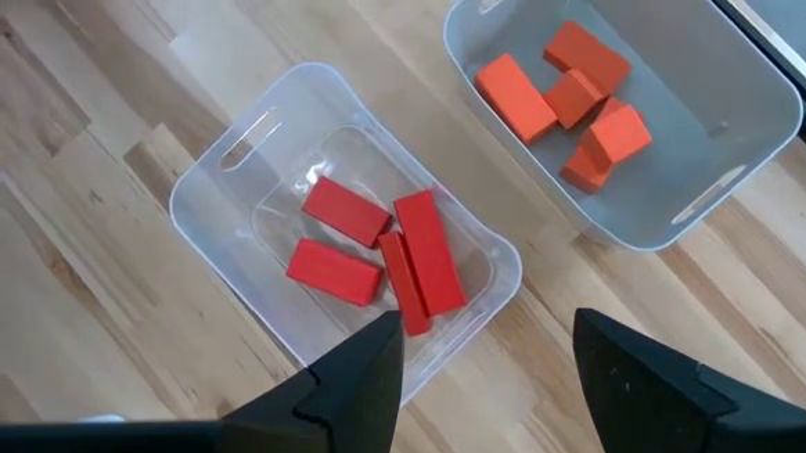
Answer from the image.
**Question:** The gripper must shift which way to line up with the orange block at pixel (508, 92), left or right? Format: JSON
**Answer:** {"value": "right"}

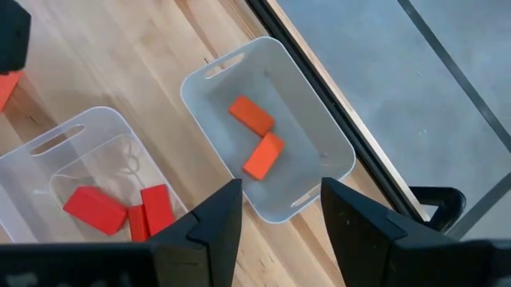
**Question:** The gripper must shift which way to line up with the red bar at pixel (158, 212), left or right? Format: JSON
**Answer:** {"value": "left"}

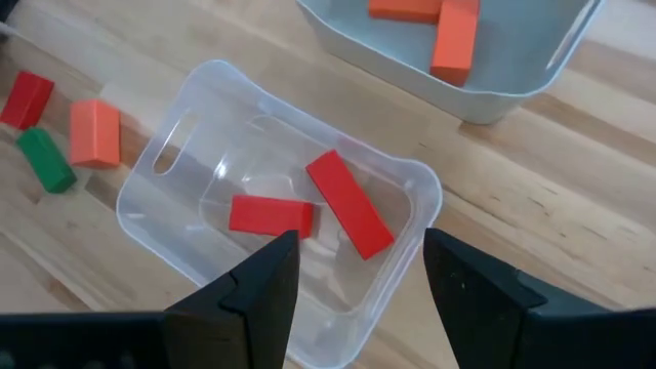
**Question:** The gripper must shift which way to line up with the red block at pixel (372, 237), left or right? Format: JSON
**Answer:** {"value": "right"}

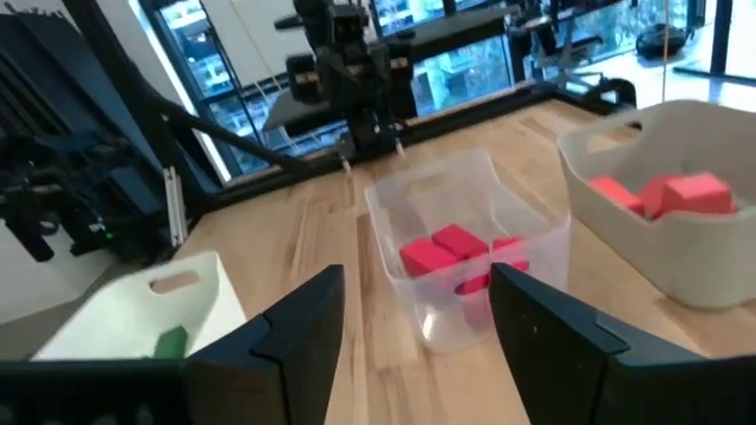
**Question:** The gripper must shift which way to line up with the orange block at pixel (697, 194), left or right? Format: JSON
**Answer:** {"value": "right"}

